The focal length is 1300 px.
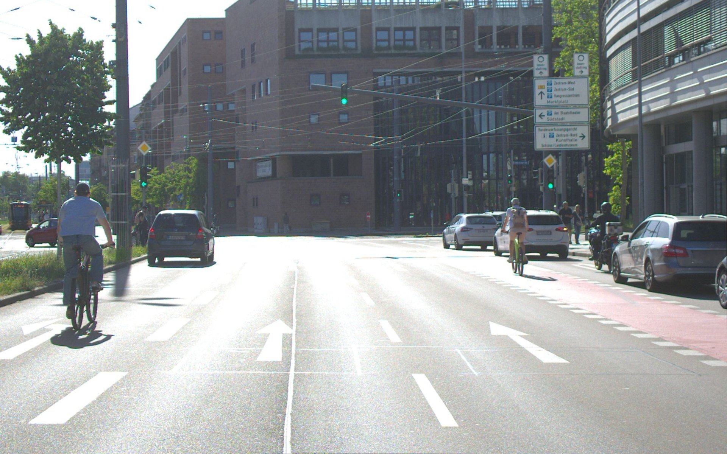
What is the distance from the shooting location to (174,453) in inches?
325

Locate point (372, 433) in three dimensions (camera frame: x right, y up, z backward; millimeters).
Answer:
(81, -1449, -8973)

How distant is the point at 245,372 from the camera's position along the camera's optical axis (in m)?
12.2

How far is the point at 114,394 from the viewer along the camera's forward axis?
1068 cm

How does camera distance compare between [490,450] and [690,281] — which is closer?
[490,450]

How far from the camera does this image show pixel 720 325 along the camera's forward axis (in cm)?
1795

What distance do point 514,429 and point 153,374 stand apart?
412cm

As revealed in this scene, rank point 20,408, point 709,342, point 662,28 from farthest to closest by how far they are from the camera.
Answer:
point 662,28 > point 709,342 > point 20,408

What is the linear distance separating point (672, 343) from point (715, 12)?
23.6 metres

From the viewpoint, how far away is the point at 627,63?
158ft

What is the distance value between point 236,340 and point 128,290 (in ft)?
30.4

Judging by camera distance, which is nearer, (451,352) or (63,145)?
(451,352)

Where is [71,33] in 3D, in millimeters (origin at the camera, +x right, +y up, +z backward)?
(-7066, 4580, -31659)

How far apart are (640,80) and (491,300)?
85.0ft

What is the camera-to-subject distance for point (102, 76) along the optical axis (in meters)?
32.2

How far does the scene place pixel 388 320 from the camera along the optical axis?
59.6 ft

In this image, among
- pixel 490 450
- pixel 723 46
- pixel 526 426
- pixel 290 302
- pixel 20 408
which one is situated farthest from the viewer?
pixel 723 46

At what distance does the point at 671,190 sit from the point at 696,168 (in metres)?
1.14

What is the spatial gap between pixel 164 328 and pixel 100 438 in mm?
7891

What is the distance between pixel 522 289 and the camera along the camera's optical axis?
2597cm

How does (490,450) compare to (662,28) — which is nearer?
(490,450)

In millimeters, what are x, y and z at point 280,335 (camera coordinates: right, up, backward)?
(-986, -1370, -15761)

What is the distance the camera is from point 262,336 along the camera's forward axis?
15750 mm
